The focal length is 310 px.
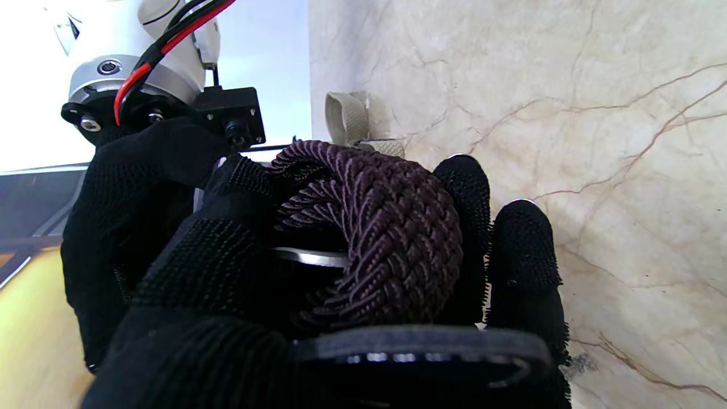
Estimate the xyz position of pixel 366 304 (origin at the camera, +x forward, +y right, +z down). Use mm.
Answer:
(76, 3, 22)

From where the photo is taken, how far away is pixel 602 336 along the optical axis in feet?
0.51

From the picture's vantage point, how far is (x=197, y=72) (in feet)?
0.72

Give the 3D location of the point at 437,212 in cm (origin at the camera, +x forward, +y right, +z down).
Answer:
(8.5, 2.2, -0.1)

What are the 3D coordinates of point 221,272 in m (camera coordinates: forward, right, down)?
(0.067, -0.029, 0.012)

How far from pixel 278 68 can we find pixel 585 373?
2.979 feet

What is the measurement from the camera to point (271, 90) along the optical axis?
34.87 inches

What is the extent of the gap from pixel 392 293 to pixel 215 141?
0.396 feet

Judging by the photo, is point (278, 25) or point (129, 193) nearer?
point (129, 193)

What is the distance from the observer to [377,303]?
7.6 centimetres

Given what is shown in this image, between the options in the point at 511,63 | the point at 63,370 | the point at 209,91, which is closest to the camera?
the point at 511,63

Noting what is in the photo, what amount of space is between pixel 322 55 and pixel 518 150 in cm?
56.7

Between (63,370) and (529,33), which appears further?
(63,370)

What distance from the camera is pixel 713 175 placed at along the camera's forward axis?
10.9cm

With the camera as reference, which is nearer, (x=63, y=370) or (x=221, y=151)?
(x=221, y=151)

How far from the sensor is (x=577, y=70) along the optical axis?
151 mm

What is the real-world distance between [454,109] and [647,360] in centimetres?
19.3

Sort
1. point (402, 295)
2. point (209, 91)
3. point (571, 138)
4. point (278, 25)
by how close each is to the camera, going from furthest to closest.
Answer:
1. point (278, 25)
2. point (209, 91)
3. point (571, 138)
4. point (402, 295)

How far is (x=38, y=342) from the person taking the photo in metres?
0.46

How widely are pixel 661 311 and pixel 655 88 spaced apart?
9.2 cm

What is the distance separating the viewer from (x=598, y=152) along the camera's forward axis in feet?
0.48

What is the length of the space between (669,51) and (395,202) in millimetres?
129

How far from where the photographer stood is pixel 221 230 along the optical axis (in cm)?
7.4
